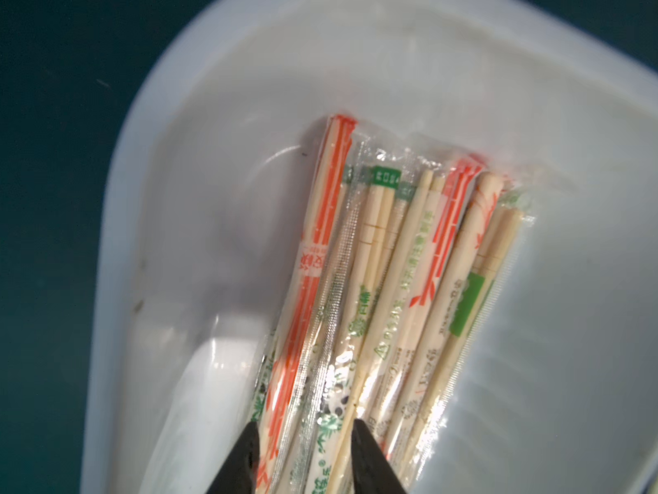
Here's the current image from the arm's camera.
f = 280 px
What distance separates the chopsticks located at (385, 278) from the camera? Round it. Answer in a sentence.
The camera is separated from the chopsticks located at (385, 278) by 11 cm.
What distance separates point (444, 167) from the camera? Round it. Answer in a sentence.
The camera is separated from point (444, 167) by 11 cm.
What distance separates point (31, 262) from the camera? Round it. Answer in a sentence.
The camera is separated from point (31, 262) by 9 cm.
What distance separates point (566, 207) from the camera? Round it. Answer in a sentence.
The camera is separated from point (566, 207) by 13 cm.
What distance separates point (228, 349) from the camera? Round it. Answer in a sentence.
The camera is separated from point (228, 349) by 12 cm.
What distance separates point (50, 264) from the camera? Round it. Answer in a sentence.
The camera is separated from point (50, 264) by 10 cm.
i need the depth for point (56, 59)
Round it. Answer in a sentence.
The camera is separated from point (56, 59) by 8 cm.
